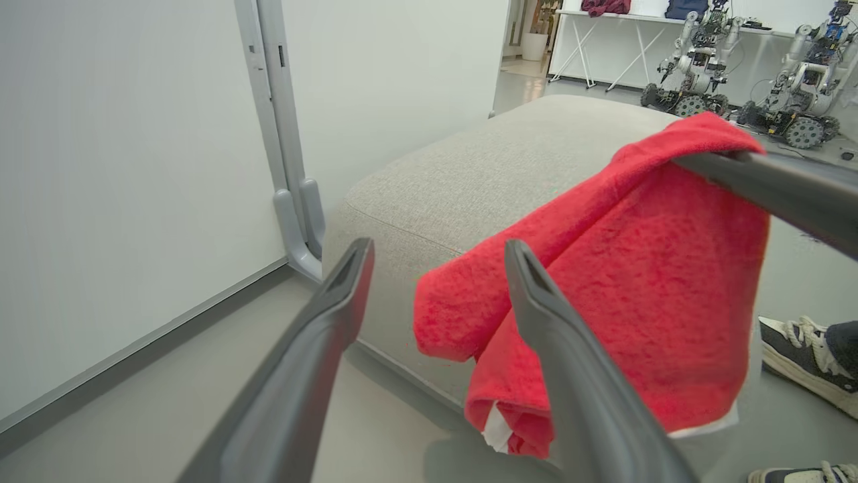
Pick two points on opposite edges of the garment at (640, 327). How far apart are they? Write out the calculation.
Physical size ≈ 13.2 cm
Edge pixels: (557, 197), (702, 424)
Apparent size = √((702 - 557)² + (424 - 197)²) = 269 px
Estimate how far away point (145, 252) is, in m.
0.50
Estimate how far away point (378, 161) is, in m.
0.90
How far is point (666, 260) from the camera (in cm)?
14.3
